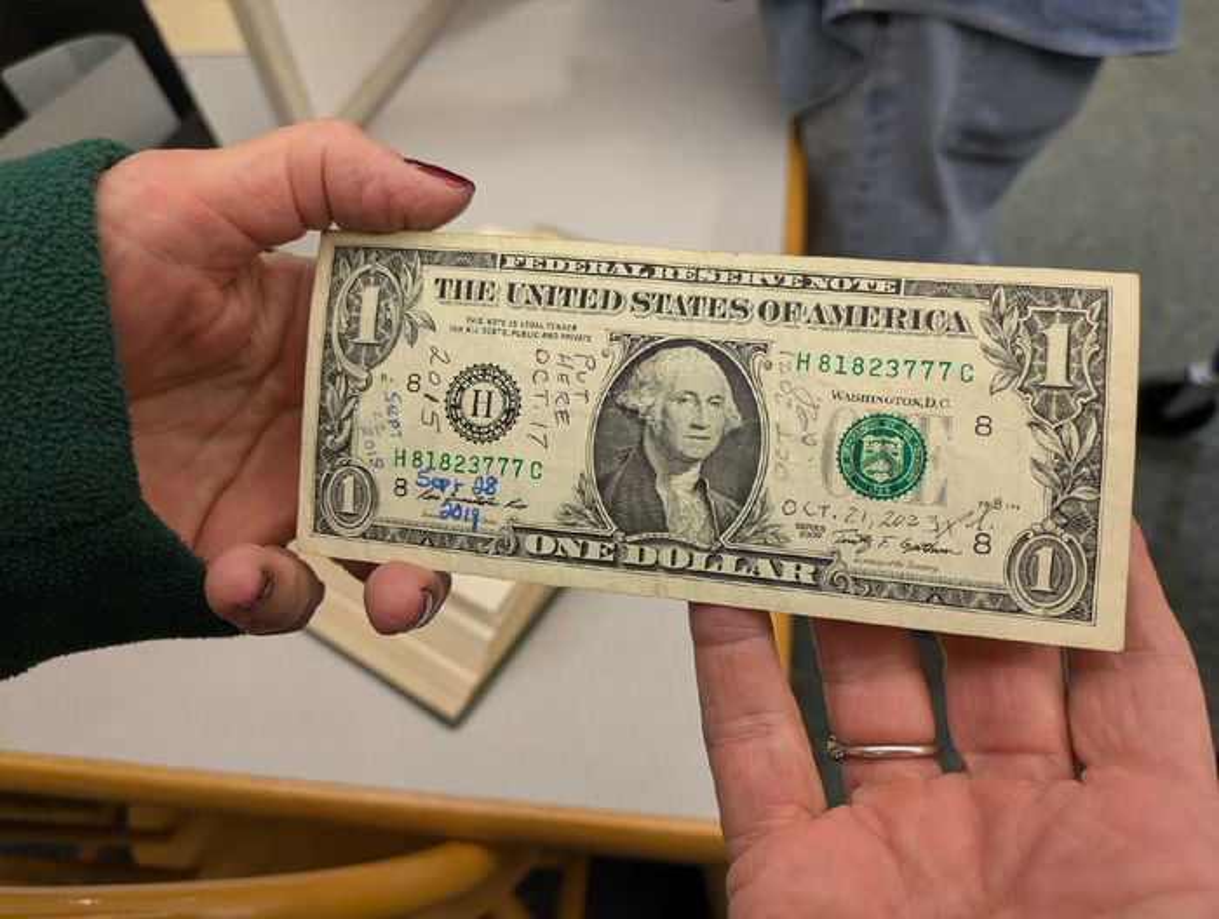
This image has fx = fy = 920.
camera depth of the silver ring on finger at (x=880, y=751) (metres): 0.168
measured distance the worn dollar bill at (x=730, y=429) to the silver ring on finger at (x=880, y=751) (metres): 0.065
estimated depth of the worn dollar bill at (x=730, y=429) (metres): 0.172
